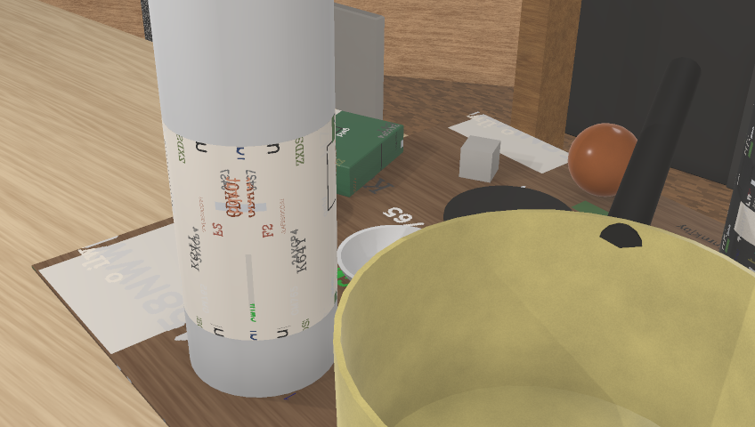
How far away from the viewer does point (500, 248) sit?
0.47m

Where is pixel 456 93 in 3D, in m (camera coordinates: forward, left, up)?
(3.330, -0.289, 0.439)

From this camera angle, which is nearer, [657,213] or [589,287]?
[589,287]

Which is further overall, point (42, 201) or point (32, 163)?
point (32, 163)

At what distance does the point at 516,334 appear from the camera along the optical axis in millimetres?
493

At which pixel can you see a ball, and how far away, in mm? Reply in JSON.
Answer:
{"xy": [601, 158], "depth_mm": 675}

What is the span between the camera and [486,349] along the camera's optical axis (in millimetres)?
495

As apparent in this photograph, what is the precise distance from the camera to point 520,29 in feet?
6.91

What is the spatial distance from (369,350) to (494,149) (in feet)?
1.06

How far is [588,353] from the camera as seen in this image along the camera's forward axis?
0.49 metres

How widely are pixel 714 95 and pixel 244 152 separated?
2475 millimetres

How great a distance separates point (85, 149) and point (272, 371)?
368 millimetres

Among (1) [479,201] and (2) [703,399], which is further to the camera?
(1) [479,201]

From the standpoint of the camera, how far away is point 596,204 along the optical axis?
0.70 m

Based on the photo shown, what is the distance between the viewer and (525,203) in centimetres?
69.1

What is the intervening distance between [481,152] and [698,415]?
1.017ft

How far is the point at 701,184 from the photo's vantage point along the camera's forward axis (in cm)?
274.1

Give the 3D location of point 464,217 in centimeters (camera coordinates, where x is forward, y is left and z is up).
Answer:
(45.2, -4.3, -0.2)
